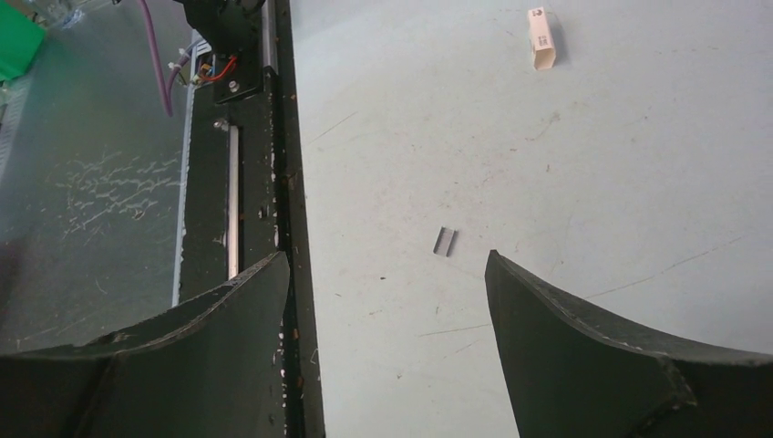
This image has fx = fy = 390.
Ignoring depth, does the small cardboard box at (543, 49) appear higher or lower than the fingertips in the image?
Higher.
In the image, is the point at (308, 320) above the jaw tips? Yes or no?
No.
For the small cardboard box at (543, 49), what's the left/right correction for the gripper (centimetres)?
Right 15.1 centimetres.
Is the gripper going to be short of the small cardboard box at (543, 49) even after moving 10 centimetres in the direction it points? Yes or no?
Yes.
